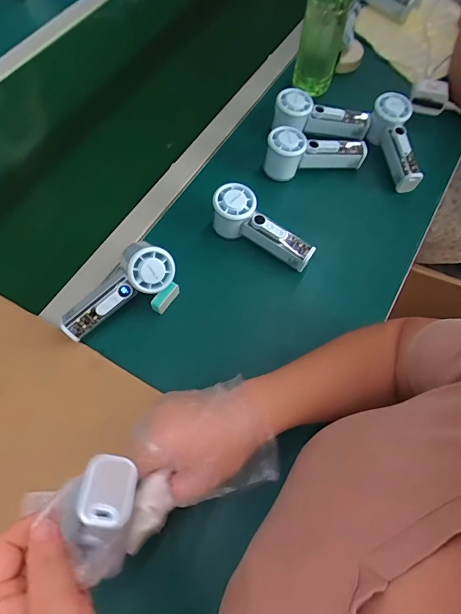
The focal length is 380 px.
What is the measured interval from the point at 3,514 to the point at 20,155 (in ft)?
3.793

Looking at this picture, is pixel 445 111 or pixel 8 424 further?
pixel 445 111

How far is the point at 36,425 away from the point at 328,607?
0.360 meters

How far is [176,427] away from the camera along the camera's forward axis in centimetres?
29.6

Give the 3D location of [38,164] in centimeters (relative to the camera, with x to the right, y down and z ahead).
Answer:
(-64.8, -48.0, 128.3)

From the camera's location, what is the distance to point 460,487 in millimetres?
219

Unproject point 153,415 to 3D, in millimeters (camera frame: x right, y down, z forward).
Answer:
(-60, 85, 295)

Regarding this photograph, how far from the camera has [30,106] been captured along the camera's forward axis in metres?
1.120

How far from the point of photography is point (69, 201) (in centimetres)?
141.7

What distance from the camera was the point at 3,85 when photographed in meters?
1.036

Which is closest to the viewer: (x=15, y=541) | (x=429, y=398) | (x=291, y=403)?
(x=15, y=541)

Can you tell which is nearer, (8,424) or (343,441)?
(343,441)

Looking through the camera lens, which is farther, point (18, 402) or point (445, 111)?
point (445, 111)

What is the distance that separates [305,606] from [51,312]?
1.548 ft

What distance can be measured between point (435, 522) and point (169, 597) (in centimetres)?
31.5

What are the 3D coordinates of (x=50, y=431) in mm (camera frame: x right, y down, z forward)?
(-210, 145, 444)

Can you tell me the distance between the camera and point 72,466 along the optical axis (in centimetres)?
44.0

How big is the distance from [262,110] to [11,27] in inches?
26.70

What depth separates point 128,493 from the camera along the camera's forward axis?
234mm

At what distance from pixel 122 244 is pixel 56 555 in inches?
15.10

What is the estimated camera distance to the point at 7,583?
0.752 feet

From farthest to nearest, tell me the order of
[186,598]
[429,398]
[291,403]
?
[186,598] → [291,403] → [429,398]

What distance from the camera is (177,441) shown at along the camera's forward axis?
290mm
